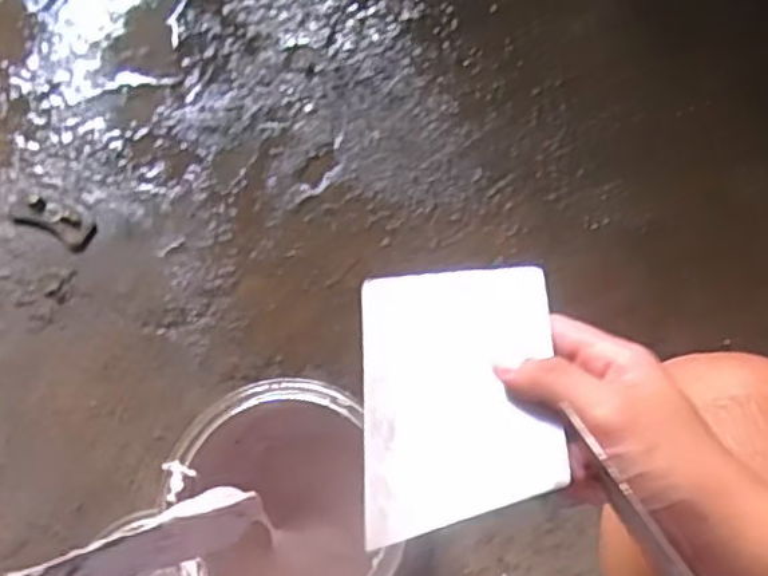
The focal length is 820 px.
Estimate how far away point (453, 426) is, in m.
0.399
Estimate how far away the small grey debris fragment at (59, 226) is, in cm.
82.3
